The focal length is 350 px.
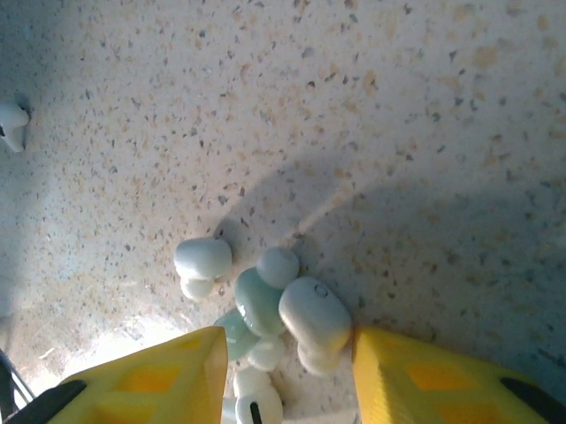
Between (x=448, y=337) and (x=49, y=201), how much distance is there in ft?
0.743

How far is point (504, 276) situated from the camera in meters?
0.073

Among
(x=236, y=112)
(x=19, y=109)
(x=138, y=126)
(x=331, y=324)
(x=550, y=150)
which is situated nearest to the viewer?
(x=550, y=150)

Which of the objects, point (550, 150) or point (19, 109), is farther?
point (19, 109)

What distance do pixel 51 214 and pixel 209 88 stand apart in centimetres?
15.8

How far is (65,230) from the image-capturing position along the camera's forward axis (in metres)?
0.202

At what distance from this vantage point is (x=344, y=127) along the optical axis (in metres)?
0.089

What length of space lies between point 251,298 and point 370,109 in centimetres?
6.0

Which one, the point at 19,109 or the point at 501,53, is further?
the point at 19,109

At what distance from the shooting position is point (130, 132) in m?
0.146

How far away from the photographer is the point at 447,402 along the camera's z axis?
5.7cm

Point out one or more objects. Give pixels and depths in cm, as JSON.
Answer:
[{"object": "earbuds", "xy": [266, 305], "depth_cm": 9.8}, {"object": "speckled table", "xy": [398, 106], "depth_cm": 8.0}]

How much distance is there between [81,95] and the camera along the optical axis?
0.165 metres

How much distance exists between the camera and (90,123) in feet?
0.540

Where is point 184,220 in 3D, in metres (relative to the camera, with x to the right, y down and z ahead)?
(-0.039, 0.002, 0.134)

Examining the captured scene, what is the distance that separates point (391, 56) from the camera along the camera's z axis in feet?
0.259

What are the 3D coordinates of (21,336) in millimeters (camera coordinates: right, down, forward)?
(-222, 102, 290)

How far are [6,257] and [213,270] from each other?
263 millimetres
